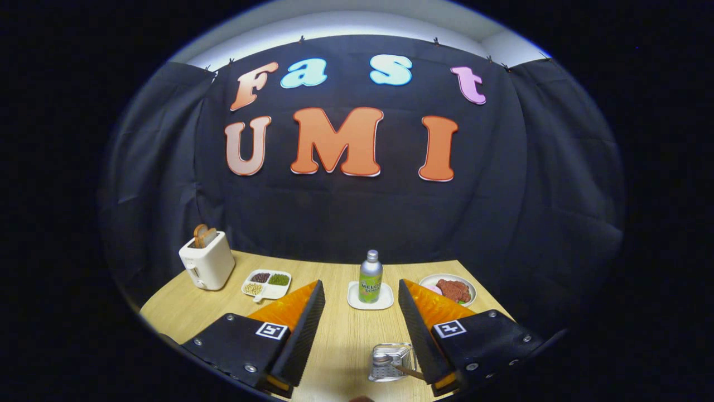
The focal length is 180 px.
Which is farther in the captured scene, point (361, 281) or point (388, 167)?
point (388, 167)

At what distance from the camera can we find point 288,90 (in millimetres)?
579

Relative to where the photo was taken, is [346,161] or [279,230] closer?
[346,161]

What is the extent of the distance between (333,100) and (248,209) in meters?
0.70

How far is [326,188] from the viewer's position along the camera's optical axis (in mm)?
728

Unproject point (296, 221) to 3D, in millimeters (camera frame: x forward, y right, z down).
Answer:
(790, -293, 71)

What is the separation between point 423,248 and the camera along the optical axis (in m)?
0.81

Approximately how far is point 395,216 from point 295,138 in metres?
0.56

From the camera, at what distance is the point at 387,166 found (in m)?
0.69

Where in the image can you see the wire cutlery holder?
[390, 357]

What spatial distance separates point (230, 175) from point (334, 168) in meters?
0.54

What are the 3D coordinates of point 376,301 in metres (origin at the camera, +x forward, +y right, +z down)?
(0.472, 0.044, 0.312)

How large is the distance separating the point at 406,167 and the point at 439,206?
9.39 inches

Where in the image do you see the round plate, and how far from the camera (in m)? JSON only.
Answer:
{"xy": [432, 281], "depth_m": 0.552}

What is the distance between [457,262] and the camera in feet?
2.29

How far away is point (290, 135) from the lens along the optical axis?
2.135 feet

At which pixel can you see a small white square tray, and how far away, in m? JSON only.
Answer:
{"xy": [386, 299], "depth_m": 0.488}

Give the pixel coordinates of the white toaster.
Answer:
(206,261)

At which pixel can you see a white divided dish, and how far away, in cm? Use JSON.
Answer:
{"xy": [266, 284], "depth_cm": 50.0}

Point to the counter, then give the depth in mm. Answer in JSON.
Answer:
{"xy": [339, 341], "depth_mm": 324}

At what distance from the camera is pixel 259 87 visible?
0.57m

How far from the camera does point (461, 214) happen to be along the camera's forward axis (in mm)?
741

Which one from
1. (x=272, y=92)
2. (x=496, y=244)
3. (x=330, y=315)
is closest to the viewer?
(x=330, y=315)
